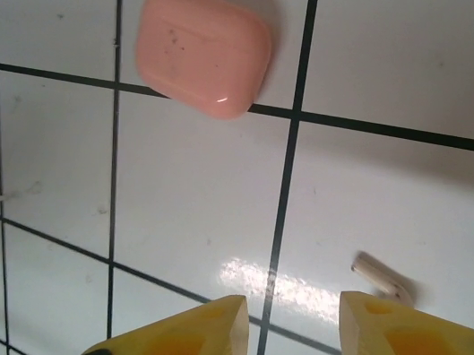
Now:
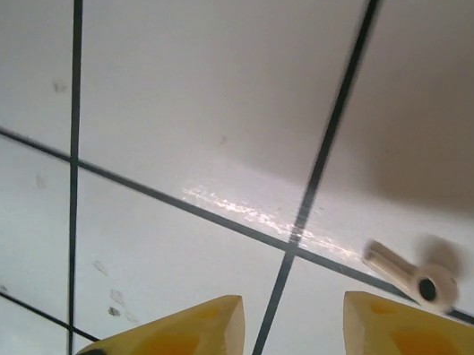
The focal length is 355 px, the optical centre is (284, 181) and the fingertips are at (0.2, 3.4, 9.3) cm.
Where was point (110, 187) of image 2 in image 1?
[137, 282]
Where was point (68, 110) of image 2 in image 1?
[107, 227]
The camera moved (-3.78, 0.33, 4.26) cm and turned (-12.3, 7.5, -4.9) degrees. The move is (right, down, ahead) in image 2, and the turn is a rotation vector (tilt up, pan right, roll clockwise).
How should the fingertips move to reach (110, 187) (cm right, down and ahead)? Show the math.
Same point in image 1: (137, 282)
Lens distortion: small
With the camera's turn undone = (137, 282) rotated by (12.3, -7.5, 4.9) degrees = (80, 192)
Shift in x = 80 − 110 = -30 px
Pixels from centre = 80 − 284 = -204 px
Depth = (focal length × move right − pixels from centre × move ahead) / shift = (355 × (-3.78) − (-204) × 4.26) / (-30) = (-1341.9 − (-869.04)) / (-30) = -472.86 / (-30) = 15.8 cm
Right of the camera = (x − centre x) × depth / focal length = (110 − 284) × 15.8 / 355 = -7.7 cm
Down from the camera = (y − centre y) × depth / focal length = (187 − 181) × 15.8 / 355 = 0.3 cm
From the fingertips = (right, down, depth) − fingertips = (-7.7, 0.3, 15.8) − (0.2, 3.4, 9.3) = (-7.9, -3.1, 6.5) cm
If I closed now, would that point be between the fingertips? no
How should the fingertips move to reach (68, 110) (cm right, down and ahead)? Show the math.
Same point in image 1: (107, 227)
Lens distortion: small
With the camera's turn undone = (107, 227) rotated by (12.3, -7.5, 4.9) degrees = (44, 132)
Shift in x = 44 − 68 = -24 px
Pixels from centre = 44 − 284 = -240 px
Depth = (focal length × move right − pixels from centre × move ahead) / shift = (355 × (-3.78) − (-240) × 4.26) / (-24) = (-1341.9 − (-1022.4)) / (-24) = -319.5 / (-24) = 13.3 cm
Right of the camera = (x − centre x) × depth / focal length = (68 − 284) × 13.3 / 355 = -8.1 cm
Down from the camera = (y − centre y) × depth / focal length = (110 − 181) × 13.3 / 355 = -2.7 cm
From the fingertips = (right, down, depth) − fingertips = (-8.1, -2.7, 13.3) − (0.2, 3.4, 9.3) = (-8.3, -6.1, 4.0) cm
If I closed now, would that point be between the fingertips? no
